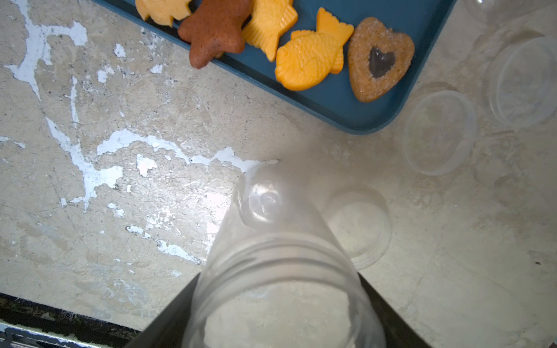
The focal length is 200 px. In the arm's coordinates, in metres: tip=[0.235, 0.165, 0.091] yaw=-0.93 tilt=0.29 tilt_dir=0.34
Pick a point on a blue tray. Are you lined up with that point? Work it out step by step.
Blue tray: pixel (414, 17)
Going straight down, the gripper lands at: (270, 214)
Offset right in the picture: about 0.109 m
Offset up in the picture: about 0.149 m
Picture right, in the arm's axes = (cos(yaw), sin(yaw)) = (cos(-0.93), sin(-0.93)) = (0.598, -0.802)
Picture up, in the arm's axes = (-sin(yaw), cos(yaw)) = (0.802, 0.598)
Move = offset right * picture right + offset up * picture up = 0.109 * (0.598, -0.802) + 0.149 * (0.802, 0.598) = (0.185, 0.002) m
New position = tip + move = (0.235, 0.165) + (0.185, 0.002) = (0.420, 0.167) m
Distance to move = sqrt(0.185^2 + 0.002^2) = 0.185 m
Lined up (within 0.02 m)? 0.185 >= 0.02, so no
